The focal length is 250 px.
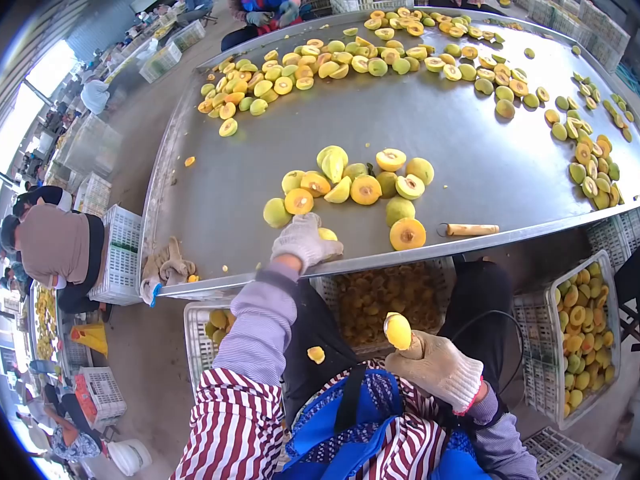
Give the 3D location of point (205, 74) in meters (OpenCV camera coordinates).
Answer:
(-0.596, -0.831, 0.929)

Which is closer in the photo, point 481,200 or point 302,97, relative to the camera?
point 481,200

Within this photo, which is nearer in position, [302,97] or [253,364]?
[253,364]

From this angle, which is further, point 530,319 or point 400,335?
point 530,319

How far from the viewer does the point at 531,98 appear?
0.441 metres

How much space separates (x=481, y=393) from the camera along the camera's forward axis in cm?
19.7

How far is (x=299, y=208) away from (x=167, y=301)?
36.87 inches

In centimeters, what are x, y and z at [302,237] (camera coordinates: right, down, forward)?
(-2.9, -0.4, 40.9)

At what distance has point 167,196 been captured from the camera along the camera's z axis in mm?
693

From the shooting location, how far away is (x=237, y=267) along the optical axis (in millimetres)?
562

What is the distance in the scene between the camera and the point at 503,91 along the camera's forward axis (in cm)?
47.5

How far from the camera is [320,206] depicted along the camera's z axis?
1.766ft

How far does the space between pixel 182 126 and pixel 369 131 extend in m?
0.754

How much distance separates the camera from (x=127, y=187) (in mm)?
1473

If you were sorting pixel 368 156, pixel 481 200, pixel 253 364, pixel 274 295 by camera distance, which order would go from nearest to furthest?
pixel 253 364 < pixel 274 295 < pixel 481 200 < pixel 368 156

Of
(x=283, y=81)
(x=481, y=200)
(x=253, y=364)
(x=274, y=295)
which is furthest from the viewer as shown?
(x=283, y=81)

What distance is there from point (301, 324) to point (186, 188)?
558 mm

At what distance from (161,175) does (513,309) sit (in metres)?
1.375

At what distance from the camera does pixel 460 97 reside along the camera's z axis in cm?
52.5

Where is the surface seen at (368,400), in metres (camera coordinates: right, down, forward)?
(0.073, 0.258, 0.328)

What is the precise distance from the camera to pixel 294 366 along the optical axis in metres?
0.428

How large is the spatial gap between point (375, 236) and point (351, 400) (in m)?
0.331

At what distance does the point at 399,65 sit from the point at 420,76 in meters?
0.072
